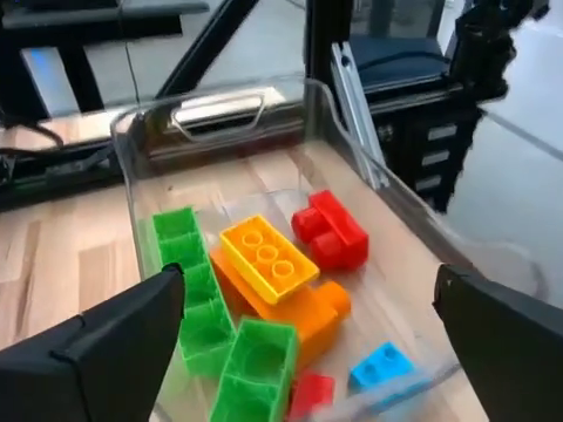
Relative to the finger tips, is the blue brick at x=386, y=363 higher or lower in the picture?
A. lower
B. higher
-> A
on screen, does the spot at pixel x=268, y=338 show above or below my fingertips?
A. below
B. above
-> A
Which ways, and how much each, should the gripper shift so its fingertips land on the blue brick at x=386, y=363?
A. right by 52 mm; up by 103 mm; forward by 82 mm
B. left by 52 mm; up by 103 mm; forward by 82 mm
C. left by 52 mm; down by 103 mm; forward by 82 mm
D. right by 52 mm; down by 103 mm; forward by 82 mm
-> D
